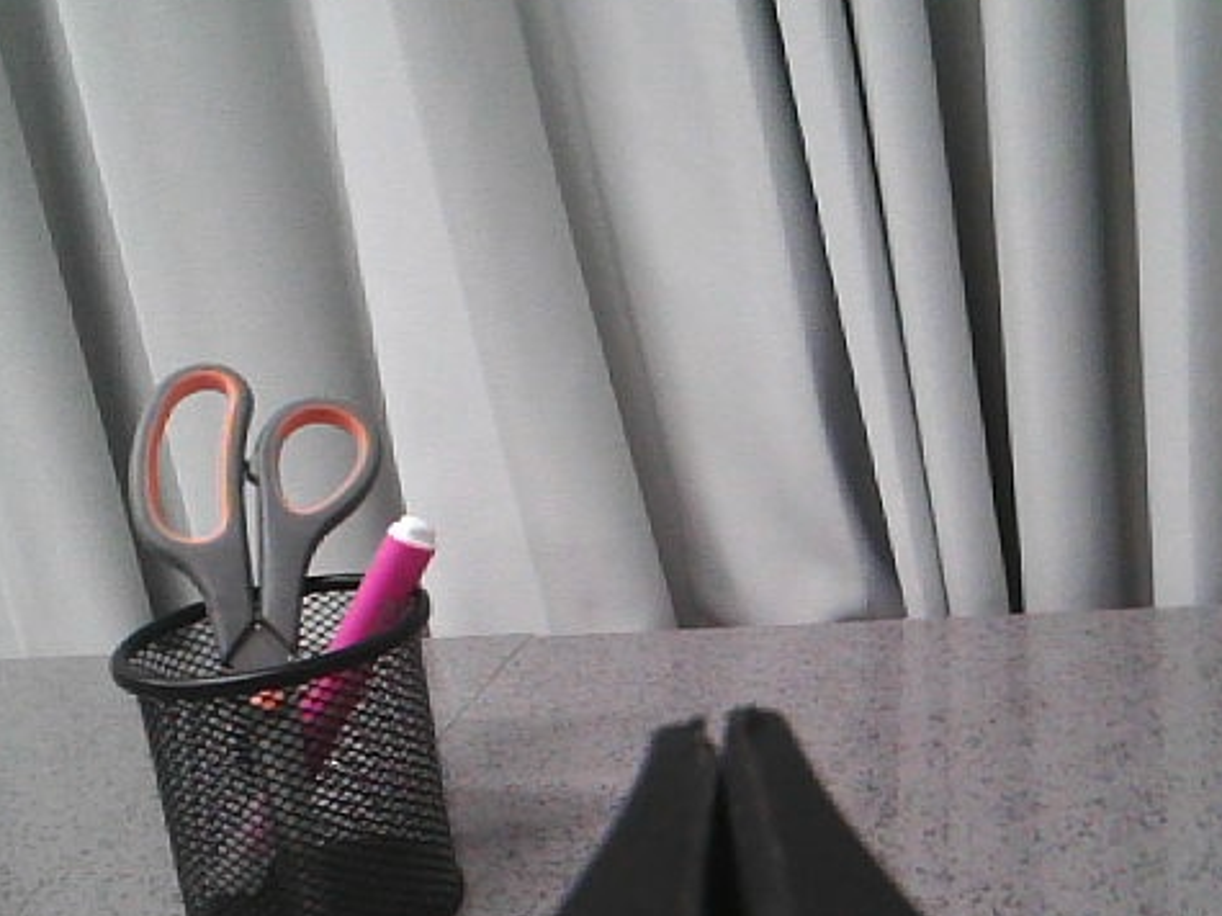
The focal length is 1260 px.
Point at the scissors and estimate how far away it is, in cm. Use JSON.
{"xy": [255, 626], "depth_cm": 39.7}
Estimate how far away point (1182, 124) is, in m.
0.537
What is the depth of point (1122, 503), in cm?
59.9
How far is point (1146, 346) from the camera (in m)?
0.570
